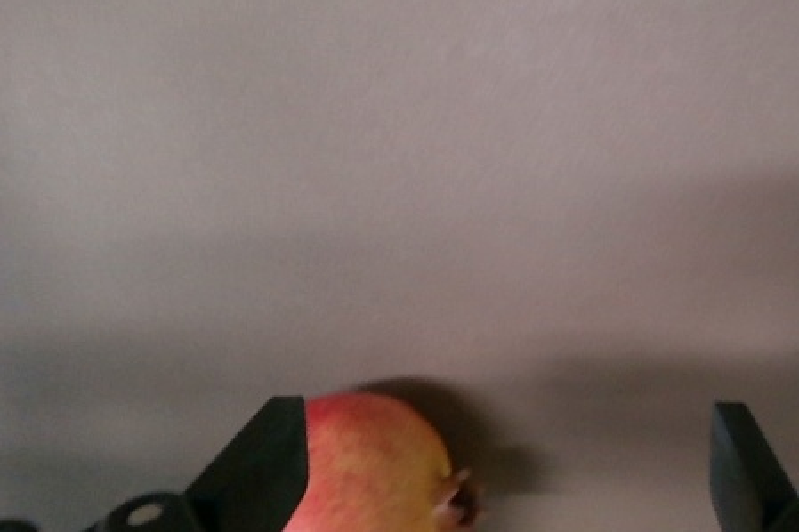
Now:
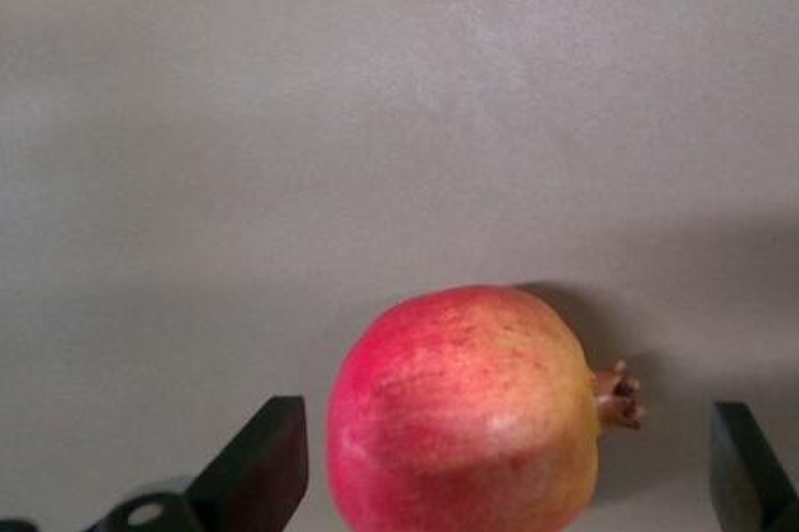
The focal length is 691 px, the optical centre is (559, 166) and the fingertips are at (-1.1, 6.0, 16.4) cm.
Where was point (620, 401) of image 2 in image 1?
[456, 511]
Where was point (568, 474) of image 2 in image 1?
out of view
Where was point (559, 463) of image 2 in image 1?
out of view
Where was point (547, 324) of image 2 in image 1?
[389, 442]
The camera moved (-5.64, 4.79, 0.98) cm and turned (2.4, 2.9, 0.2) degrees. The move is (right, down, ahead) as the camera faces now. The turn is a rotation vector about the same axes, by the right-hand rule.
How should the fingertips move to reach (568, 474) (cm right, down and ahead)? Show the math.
In image 1: out of view, so can't triangulate
Depth by eye: about 18.1 cm
Right of the camera = (x - centre x) * depth / focal length = (568 - 559) * 18.1 / 691 = 0.2 cm
Down from the camera = (y - centre y) * depth / focal length = (474 - 166) * 18.1 / 691 = 8.1 cm
From the fingertips = (right, down, depth) - fingertips = (0.2, 8.1, 18.1) - (-1.1, 6.0, 16.4) = (1.3, 2.1, 1.7) cm
Between the fingers? no
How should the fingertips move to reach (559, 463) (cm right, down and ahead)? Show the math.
In image 1: out of view, so can't triangulate
Depth by eye: about 17.8 cm
Right of the camera = (x - centre x) * depth / focal length = (559 - 559) * 17.8 / 691 = 0.0 cm
Down from the camera = (y - centre y) * depth / focal length = (463 - 166) * 17.8 / 691 = 7.7 cm
From the fingertips = (right, down, depth) - fingertips = (0.0, 7.7, 17.8) - (-1.1, 6.0, 16.4) = (1.1, 1.7, 1.4) cm
Between the fingers? no
